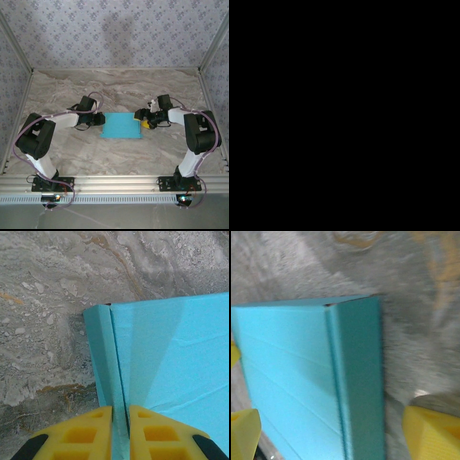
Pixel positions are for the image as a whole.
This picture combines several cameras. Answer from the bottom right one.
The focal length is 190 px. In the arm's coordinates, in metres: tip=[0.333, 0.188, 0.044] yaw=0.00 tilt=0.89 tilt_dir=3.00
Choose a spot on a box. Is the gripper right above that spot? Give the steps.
Box: pixel (295, 374)
Going straight down, the gripper lands at: (332, 415)
Offset right in the image: about -0.035 m
Offset up in the image: about 0.010 m
Image right, in the arm's axes = (cos(yaw), sin(yaw)) = (cos(0.00), sin(0.00)) = (1.000, 0.000)
Image up, in the arm's axes = (-sin(yaw), cos(yaw)) = (0.000, 1.000)
Move = offset right * image right + offset up * image up = -0.035 * (1.000, 0.000) + 0.010 * (0.000, 1.000) = (-0.035, 0.010) m
New position = tip + move = (0.333, 0.188) + (-0.035, 0.010) = (0.298, 0.198) m
Length of the move = sqrt((-0.035)^2 + 0.010^2) = 0.036 m
Lined up (within 0.02 m)? 0.036 >= 0.02, so no
